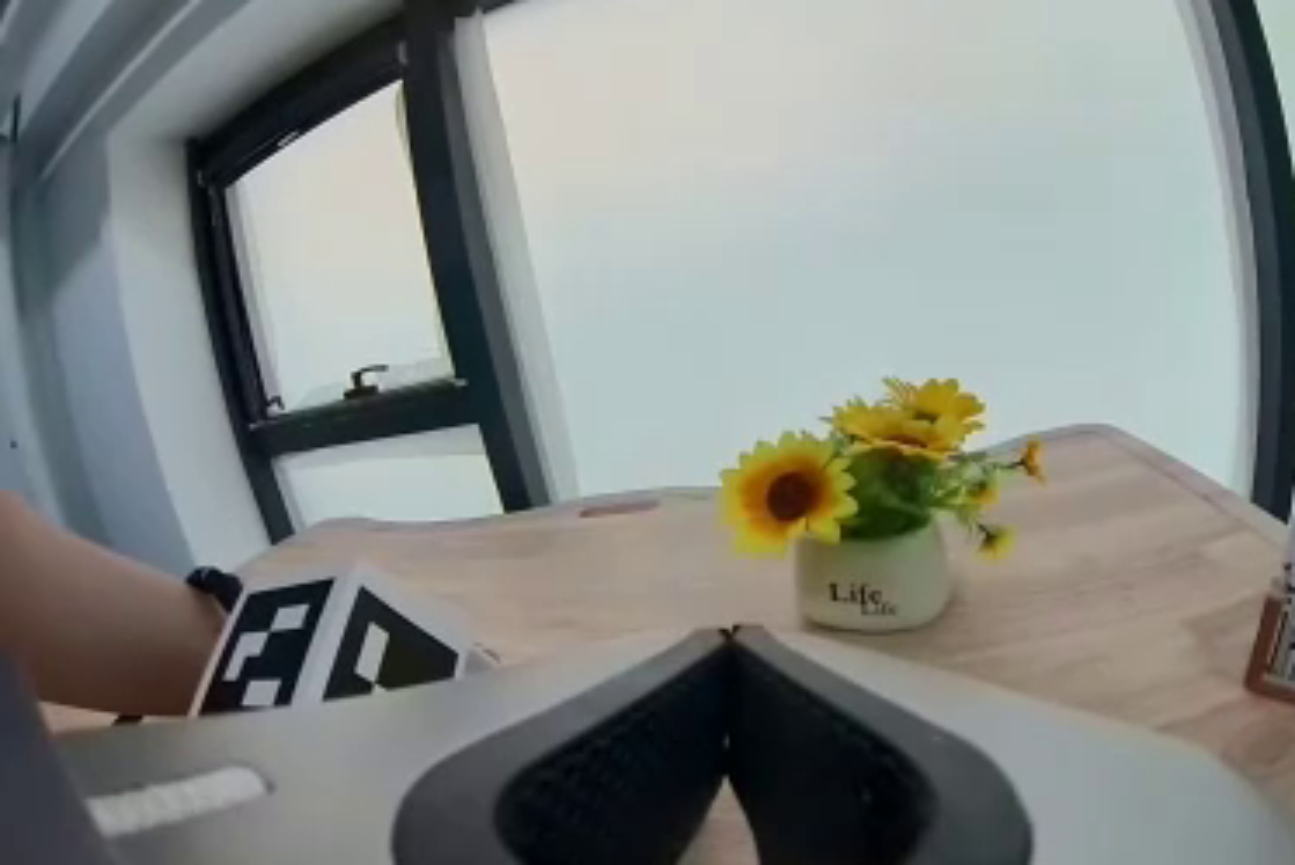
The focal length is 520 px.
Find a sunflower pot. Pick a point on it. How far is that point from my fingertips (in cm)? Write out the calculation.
Where the fingertips would meet: pixel (696, 617), depth ≈ 10.7 cm
Sunflower pot: pixel (855, 585), depth ≈ 36.5 cm
Forward = object depth - fingertip depth = 36.5 - 10.7 = 25.8 cm
Right of the fingertips ≈ 10.1 cm
Down from the fingertips ≈ 10.5 cm
Total distance = √(forward² + right² + down²) = √(25.8² + 10.1² + 10.5²) = 29.6 cm
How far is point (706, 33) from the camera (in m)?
0.917
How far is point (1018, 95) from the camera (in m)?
0.863
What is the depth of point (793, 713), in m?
0.084
